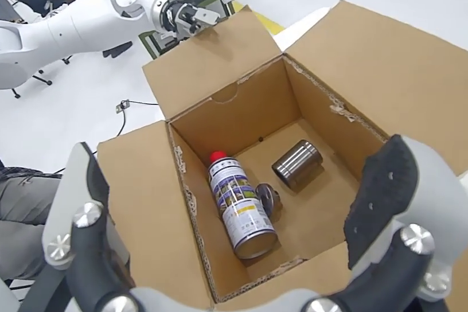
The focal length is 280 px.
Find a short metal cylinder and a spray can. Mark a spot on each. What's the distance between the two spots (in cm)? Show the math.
Short metal cylinder: at (300, 162), depth ~ 42.7 cm
Spray can: at (252, 234), depth ~ 36.2 cm
Gap across the image ~ 11.9 cm
Depth gap = 42.7 - 36.2 = 6.5 cm
Total distance = sqrt(gap across the image**2 + depth gap**2) = sqrt(11.9**2 + 6.5**2) = 13.6 cm
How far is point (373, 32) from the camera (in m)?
0.357
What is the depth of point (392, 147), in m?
0.089
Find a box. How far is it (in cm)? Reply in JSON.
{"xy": [364, 78], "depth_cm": 33.5}
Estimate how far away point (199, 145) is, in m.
0.494
